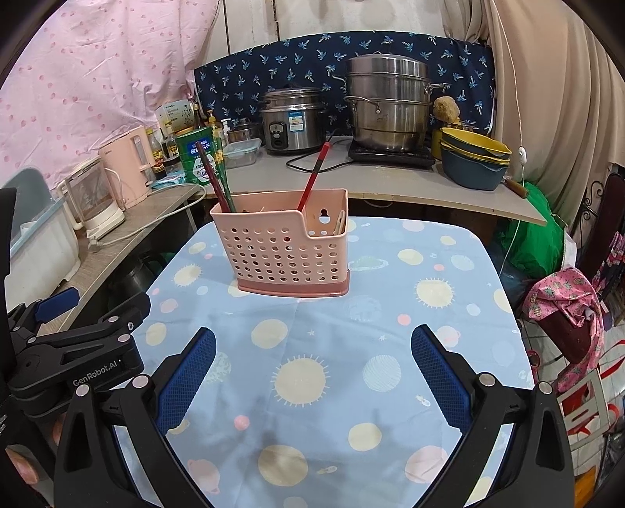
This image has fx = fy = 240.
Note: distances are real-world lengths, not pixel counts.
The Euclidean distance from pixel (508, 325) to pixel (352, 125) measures seventy-three centimetres.
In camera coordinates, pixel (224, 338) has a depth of thirty-two centimetres.
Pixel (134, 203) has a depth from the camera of sixty-three centimetres.
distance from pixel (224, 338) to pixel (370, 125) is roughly sixty-nine centimetres
